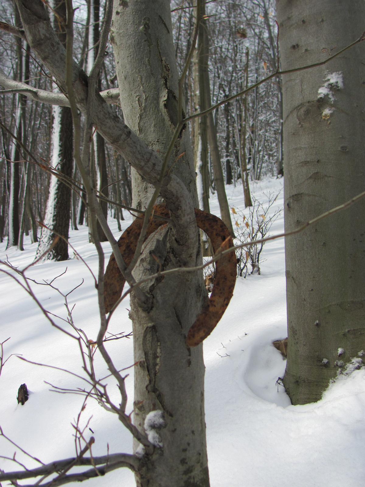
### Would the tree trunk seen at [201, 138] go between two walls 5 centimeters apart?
no

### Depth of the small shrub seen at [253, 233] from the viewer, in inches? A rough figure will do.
Along the camera's viewing axis, the small shrub seen at [253, 233] is 143 inches out.

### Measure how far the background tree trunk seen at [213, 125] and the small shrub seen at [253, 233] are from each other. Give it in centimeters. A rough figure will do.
The straight-line distance between the background tree trunk seen at [213, 125] and the small shrub seen at [253, 233] is 164 centimeters.

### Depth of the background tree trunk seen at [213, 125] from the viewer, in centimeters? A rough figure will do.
The background tree trunk seen at [213, 125] is at a depth of 467 centimeters.

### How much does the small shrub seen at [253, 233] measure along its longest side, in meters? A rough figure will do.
The overall length of the small shrub seen at [253, 233] works out to 0.80 meters.

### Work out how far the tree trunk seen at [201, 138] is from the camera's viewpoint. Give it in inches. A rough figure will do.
From where the picture was taken, the tree trunk seen at [201, 138] is about 177 inches away.

